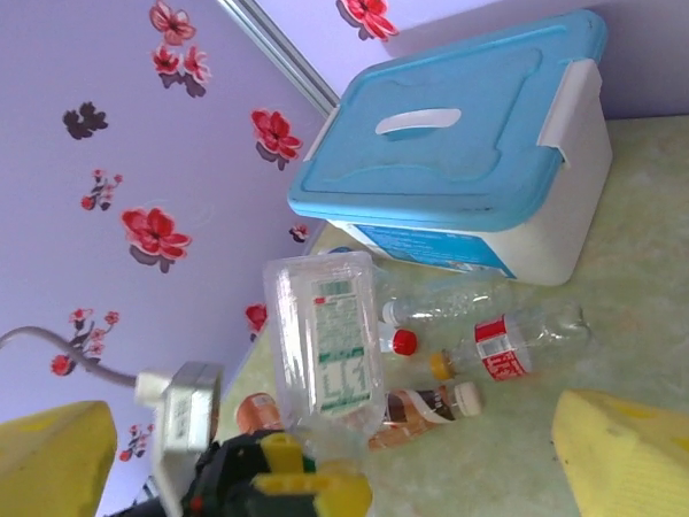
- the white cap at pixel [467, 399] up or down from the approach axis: down
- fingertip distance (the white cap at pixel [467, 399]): 40 centimetres
